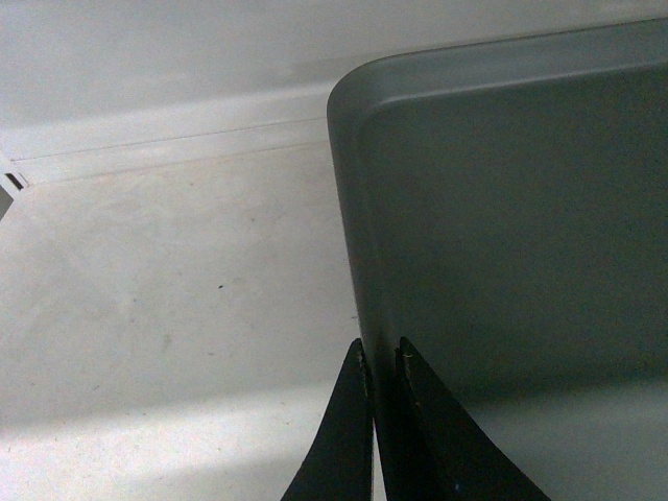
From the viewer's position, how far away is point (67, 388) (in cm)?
22.6

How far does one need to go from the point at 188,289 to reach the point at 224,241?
0.043 metres

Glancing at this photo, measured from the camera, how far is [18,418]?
0.720 ft

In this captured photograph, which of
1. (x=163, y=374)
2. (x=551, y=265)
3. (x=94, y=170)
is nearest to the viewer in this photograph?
(x=551, y=265)

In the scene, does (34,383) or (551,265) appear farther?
(34,383)

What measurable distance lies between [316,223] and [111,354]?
146 millimetres

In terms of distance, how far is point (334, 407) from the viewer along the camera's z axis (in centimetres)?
7.6

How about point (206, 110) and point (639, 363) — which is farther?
point (206, 110)

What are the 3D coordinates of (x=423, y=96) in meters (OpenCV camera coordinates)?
(0.033, -0.069, 0.177)

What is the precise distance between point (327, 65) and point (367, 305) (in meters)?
0.266

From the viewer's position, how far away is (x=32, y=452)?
0.206 meters

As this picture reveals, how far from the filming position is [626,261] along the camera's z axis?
0.395ft

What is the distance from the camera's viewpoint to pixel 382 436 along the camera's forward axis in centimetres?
8.8

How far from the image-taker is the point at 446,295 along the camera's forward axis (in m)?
0.117

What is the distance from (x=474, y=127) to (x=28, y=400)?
0.261m

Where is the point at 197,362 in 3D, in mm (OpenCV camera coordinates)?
(-78, 55, 226)

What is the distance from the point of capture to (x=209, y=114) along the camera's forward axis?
338 millimetres
